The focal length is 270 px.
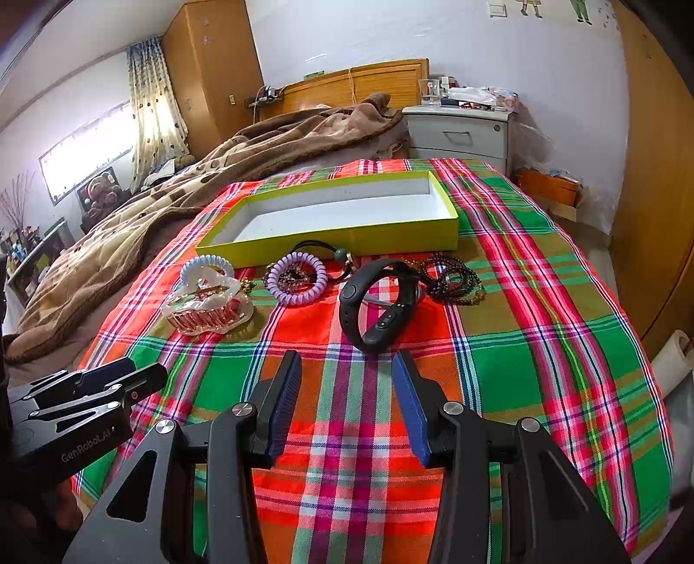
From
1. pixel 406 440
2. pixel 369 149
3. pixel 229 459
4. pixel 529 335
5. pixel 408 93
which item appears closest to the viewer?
pixel 229 459

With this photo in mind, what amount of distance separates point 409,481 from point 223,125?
231.9 centimetres

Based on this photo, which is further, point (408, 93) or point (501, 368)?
point (408, 93)

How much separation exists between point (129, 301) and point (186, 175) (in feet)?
3.45

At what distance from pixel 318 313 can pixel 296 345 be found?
35mm

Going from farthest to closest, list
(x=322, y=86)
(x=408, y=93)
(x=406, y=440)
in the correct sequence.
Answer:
(x=322, y=86), (x=408, y=93), (x=406, y=440)

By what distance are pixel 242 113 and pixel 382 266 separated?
2.28 metres

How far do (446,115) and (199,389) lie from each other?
102.9cm

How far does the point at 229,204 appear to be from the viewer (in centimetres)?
45.5

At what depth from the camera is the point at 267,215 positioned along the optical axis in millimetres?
379

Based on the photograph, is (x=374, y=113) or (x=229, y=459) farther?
(x=374, y=113)

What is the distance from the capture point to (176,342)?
20.9 cm

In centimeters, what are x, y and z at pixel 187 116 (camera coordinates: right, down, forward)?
(-147.3, -163.4, 176.4)

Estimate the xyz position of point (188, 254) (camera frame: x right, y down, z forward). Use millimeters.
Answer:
(-229, -55, 342)

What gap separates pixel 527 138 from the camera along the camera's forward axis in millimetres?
807

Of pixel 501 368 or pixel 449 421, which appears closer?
pixel 449 421

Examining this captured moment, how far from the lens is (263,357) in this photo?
0.18m

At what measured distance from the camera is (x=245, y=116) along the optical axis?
1.74m

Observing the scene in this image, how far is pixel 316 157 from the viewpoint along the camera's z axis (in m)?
0.71

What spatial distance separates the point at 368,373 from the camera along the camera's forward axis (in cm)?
16.1

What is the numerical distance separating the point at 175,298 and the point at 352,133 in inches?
33.35

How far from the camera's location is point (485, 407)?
0.13 metres

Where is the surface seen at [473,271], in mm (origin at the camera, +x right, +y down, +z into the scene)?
(109, -17, 208)
